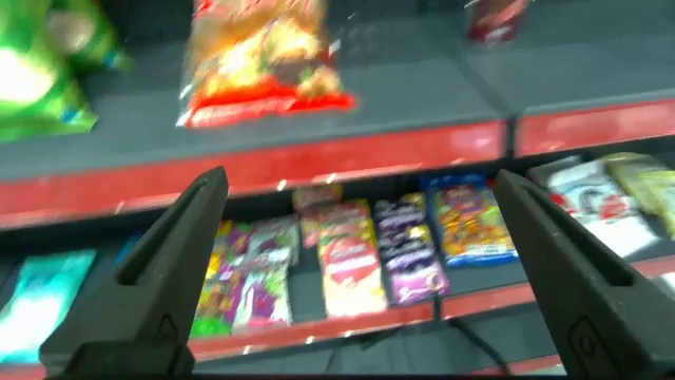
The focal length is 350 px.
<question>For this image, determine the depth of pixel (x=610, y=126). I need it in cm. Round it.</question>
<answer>Estimated at 37 cm.</answer>
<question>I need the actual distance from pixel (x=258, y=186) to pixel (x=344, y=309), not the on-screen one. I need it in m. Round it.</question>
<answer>I'd say 0.37 m.</answer>
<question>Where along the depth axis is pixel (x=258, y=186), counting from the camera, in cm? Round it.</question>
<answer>About 35 cm from the camera.</answer>
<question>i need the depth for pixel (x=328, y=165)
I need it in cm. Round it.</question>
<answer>It's 35 cm away.</answer>
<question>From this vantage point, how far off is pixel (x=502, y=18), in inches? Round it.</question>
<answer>I'd say 18 in.</answer>
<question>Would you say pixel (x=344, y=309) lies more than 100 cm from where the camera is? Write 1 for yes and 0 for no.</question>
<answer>0</answer>
